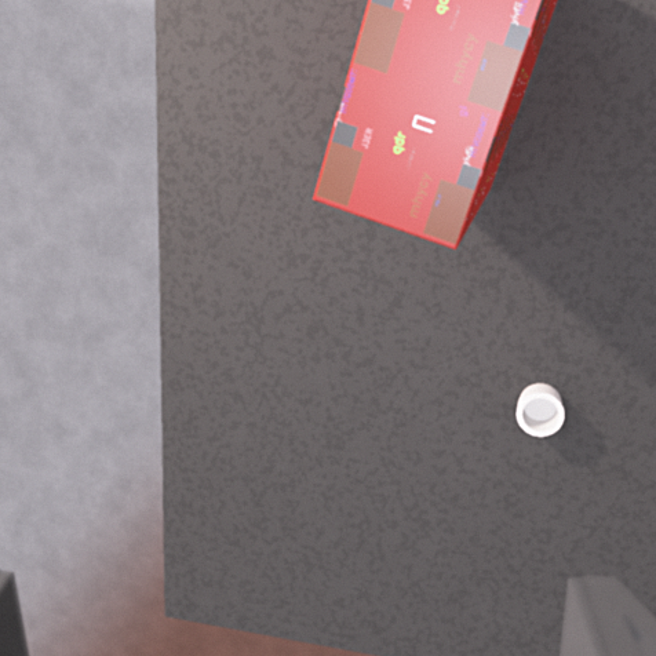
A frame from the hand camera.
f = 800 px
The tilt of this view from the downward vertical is 22 deg.
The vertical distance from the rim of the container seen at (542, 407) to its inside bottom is 2 centimetres.
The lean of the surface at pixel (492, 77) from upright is 90 deg.
